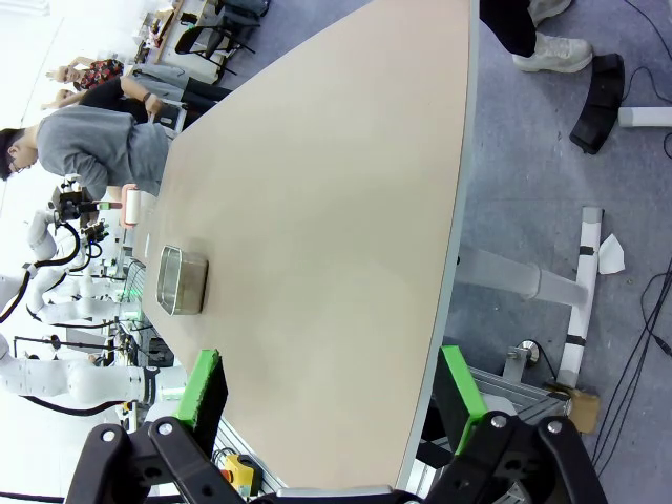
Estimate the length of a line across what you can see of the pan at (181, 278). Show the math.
True size ≈ 11.5 cm
Edge pixels: (177, 315), (186, 252)
Size in pixels = √((186 - 177)² + (315 - 252)²) = 64 px
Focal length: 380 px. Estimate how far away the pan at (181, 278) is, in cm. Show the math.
Depth = focal length × true size / size in pixels = 380 × 11.5 / 64 = 68.3 cm
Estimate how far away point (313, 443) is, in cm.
37.1
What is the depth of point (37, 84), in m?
3.02
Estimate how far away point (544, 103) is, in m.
1.06
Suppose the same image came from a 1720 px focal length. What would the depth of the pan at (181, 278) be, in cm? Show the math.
Depth = focal length × true size / size in pixels = 1720 × 11.5 / 64 = 309.1 cm
